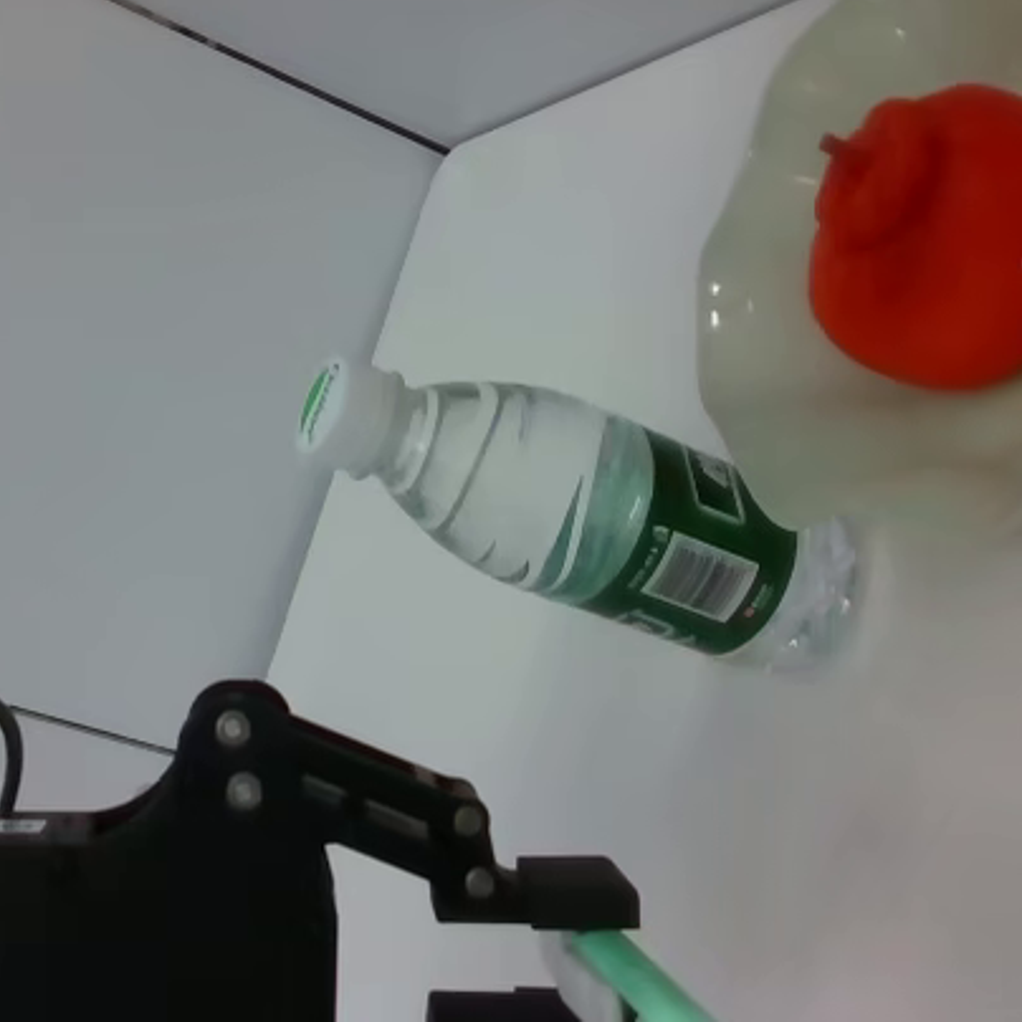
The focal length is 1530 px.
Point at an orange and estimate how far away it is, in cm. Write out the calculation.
Pixel: (939, 261)
Opposite edges: (889, 379), (986, 86)
Size in the image = √((986 − 889)² + (379 − 86)²) = 309 px
Real size ≈ 8.6 cm
Distance from the camera = focal length × real size ÷ size in the image = 1530 × 8.6 ÷ 309 = 42.6 cm
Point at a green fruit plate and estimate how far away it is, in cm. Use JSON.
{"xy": [777, 403], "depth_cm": 47.4}
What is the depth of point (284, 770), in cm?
25.7
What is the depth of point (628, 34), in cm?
71.9
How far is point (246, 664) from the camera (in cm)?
92.8
